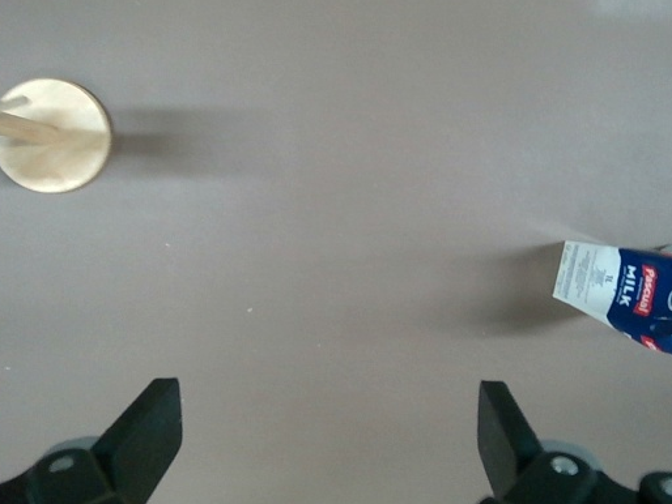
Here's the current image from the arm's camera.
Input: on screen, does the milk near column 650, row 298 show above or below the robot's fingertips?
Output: above
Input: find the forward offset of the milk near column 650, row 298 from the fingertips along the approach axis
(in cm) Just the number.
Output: 28.1
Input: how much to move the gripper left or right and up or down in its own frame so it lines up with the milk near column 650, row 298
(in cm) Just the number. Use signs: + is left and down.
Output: (-26.6, 3.2)
